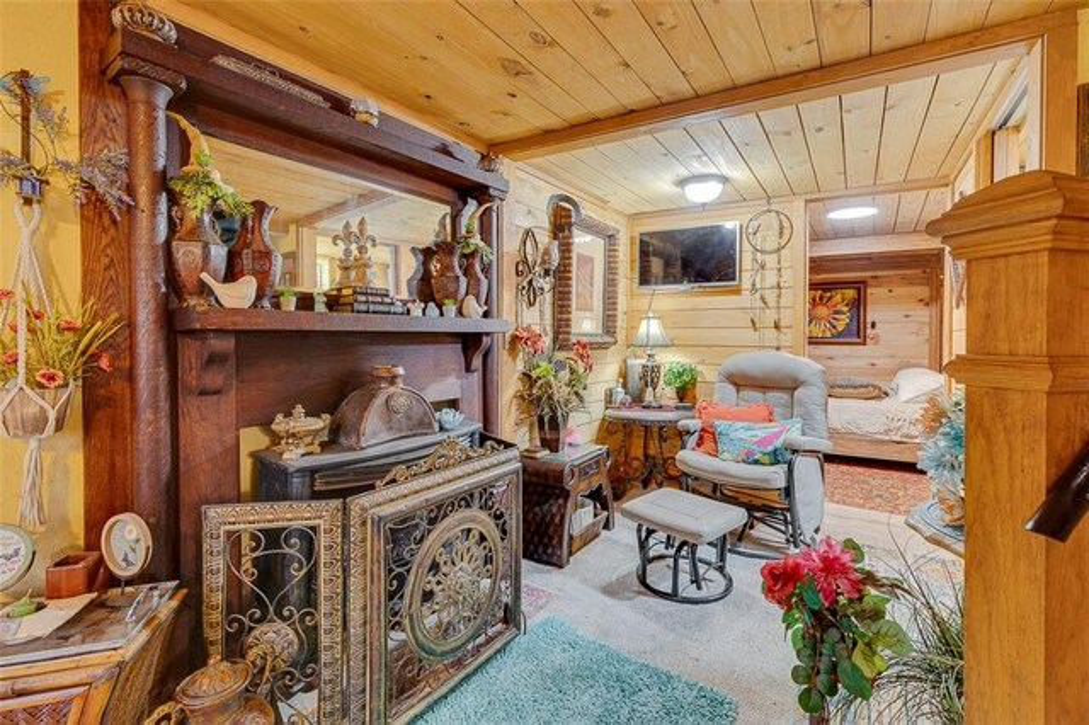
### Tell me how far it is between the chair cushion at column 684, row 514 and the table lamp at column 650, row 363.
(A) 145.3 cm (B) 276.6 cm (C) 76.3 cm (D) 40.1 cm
A

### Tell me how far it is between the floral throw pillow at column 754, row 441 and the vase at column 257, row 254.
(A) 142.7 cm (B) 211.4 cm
B

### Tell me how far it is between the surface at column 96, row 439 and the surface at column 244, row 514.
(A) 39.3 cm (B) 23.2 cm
A

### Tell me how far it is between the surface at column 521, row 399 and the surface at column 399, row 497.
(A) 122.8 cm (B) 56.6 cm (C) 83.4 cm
A

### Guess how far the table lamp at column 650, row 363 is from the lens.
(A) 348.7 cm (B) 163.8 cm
A

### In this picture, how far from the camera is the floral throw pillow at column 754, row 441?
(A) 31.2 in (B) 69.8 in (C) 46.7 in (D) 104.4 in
D

